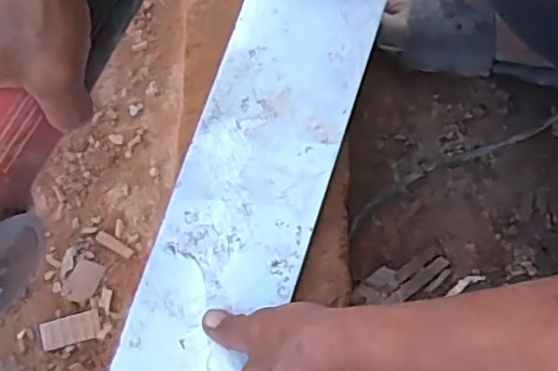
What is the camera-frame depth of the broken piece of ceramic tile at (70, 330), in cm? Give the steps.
Opposite edges: (40, 339), (100, 321)
Real size across the view: about 5.5 cm
Apparent size = sqrt((100 - 40)^2 + (339 - 321)^2) = 63 px
Focal length: about 620 px
Depth = focal length * real size / apparent size = 620 * 5.5 / 63 = 54.1 cm
